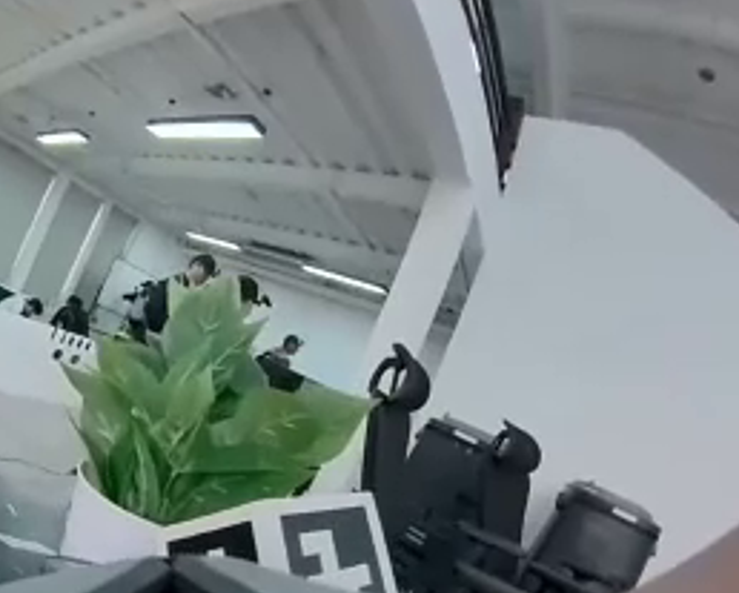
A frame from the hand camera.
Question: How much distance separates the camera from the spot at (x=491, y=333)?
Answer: Roughly 3339 mm.

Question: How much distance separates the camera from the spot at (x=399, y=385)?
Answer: Roughly 1291 mm.

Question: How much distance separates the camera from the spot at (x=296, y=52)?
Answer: Roughly 2490 mm.

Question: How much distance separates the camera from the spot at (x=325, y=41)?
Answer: Roughly 2332 mm.

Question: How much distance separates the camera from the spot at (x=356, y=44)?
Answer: Roughly 2295 mm.

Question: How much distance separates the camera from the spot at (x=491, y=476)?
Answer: Roughly 1667 mm.

